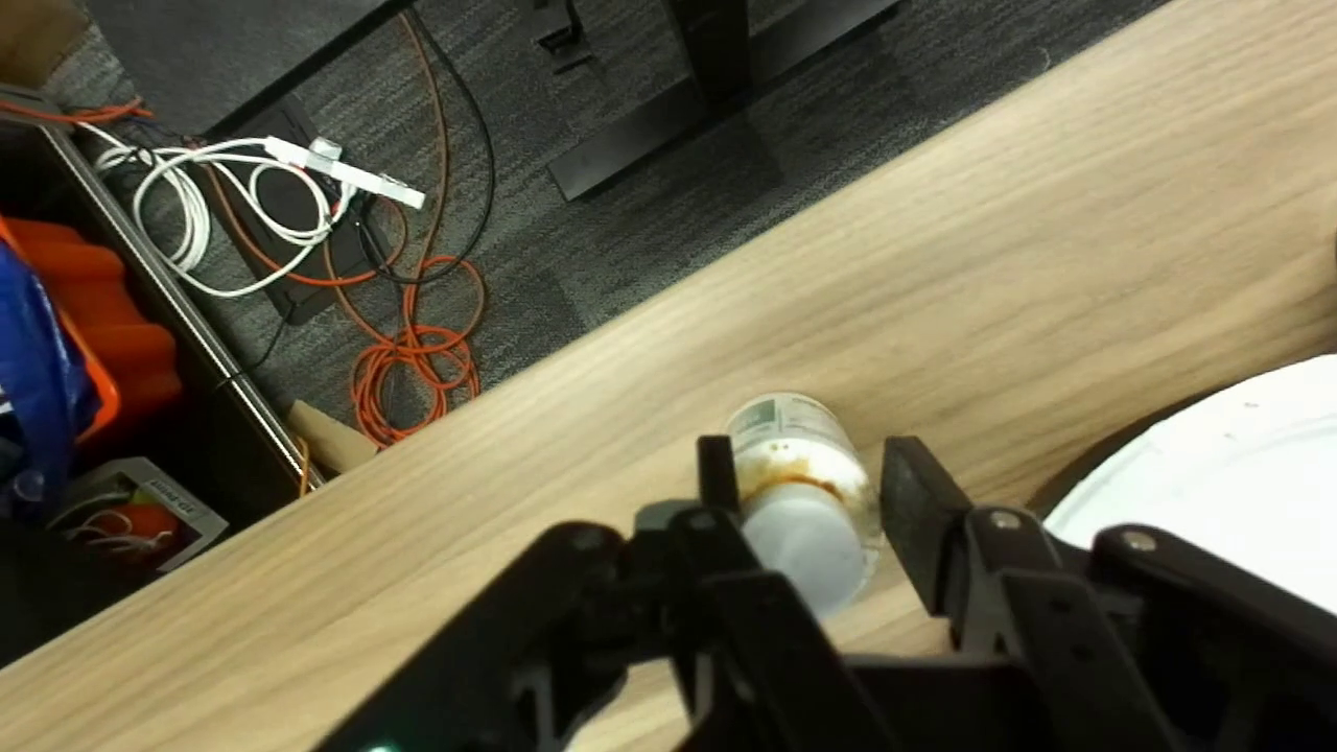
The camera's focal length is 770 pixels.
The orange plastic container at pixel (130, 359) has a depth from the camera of 117.6 cm.
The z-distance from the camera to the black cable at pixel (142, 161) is 139.1 cm.
